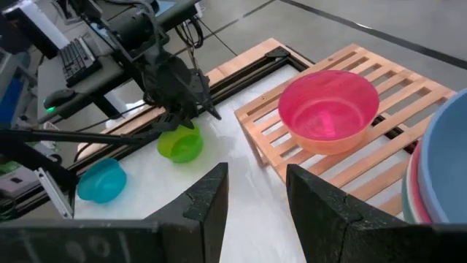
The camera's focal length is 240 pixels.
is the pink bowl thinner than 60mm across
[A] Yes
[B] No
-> [B] No
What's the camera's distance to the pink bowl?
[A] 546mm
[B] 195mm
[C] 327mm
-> [C] 327mm
